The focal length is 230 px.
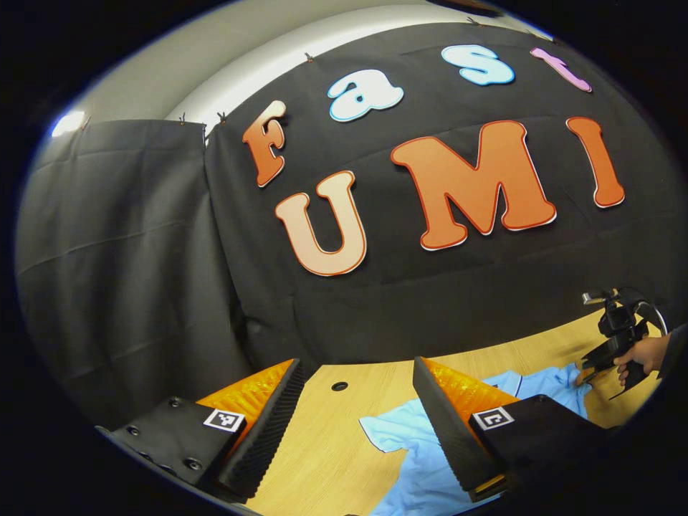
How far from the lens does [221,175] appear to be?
83.1cm

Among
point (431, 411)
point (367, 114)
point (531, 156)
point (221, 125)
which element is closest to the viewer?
point (431, 411)

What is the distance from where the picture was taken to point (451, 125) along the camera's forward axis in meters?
0.410

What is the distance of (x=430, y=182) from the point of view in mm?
467

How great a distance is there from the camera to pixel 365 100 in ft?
1.601

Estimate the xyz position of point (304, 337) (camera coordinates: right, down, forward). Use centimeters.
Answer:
(-14.3, 32.6, 77.2)

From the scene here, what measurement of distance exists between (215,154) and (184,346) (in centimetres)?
94.2

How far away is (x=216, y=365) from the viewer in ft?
2.188

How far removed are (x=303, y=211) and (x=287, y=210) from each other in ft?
0.216

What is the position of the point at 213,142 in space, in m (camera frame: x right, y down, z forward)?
(-0.657, -0.648, 0.866)

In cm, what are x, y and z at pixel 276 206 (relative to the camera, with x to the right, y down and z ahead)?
(-21.9, -19.0, 70.0)

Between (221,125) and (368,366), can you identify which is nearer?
(368,366)

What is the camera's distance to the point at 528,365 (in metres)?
0.374

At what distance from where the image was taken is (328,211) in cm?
59.9

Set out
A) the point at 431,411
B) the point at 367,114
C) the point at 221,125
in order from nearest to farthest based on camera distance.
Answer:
the point at 431,411
the point at 367,114
the point at 221,125

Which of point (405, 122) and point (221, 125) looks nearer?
point (405, 122)

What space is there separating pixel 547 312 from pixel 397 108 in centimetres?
75.9

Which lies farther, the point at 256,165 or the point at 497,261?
the point at 256,165

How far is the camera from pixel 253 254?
768mm

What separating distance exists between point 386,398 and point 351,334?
264mm

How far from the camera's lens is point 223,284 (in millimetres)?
758

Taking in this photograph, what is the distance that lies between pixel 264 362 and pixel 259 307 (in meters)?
0.250

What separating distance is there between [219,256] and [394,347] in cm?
72.1
